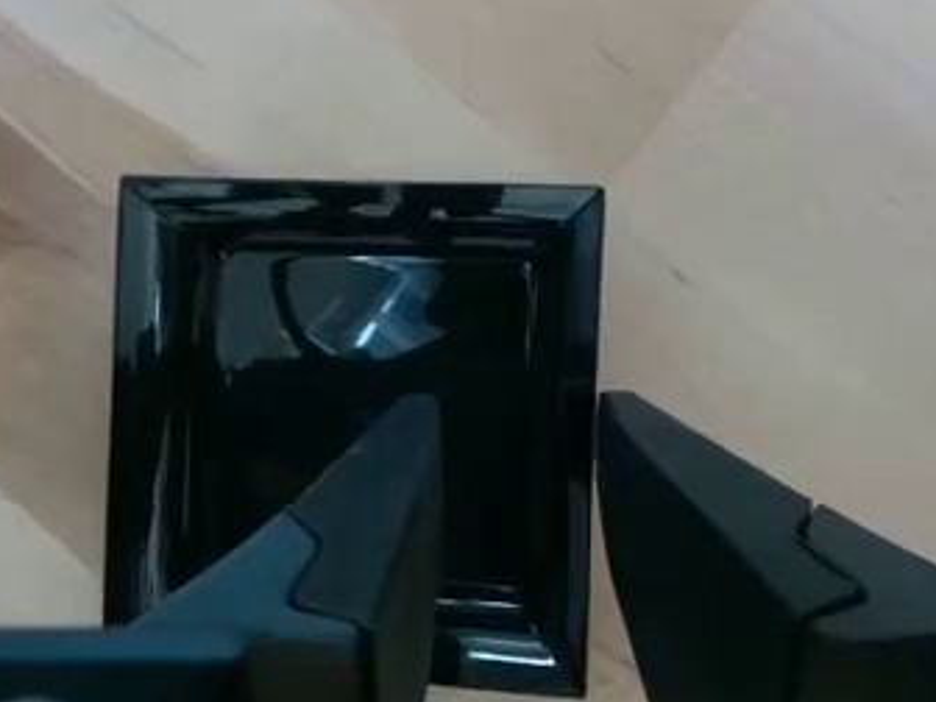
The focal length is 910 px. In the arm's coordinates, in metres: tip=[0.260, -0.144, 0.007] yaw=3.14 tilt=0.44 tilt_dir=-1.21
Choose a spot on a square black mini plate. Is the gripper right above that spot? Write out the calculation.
Square black mini plate: pixel (263, 349)
Spot straight below the gripper: (544, 432)
Gap right in the image ≈ -0.039 m
Gap up in the image ≈ 0.010 m
Image right, in the arm's axes = (cos(yaw), sin(yaw)) = (cos(3.14), sin(3.14)) = (-1.000, 0.002)
Image up, in the arm's axes = (-sin(yaw), cos(yaw)) = (-0.002, -1.000)
Move = gap right · image right + gap up · image up = -0.039 · (-1.000, 0.002) + 0.010 · (-0.002, -1.000) = (0.039, -0.010) m
Target = tip + move = (0.260, -0.144) + (0.039, -0.010) = (0.299, -0.154) m
Length of the move = √(0.039² + (-0.010)²) = 0.040 m
Lined up (within 0.02 m)? 0.040 ≥ 0.02, so no
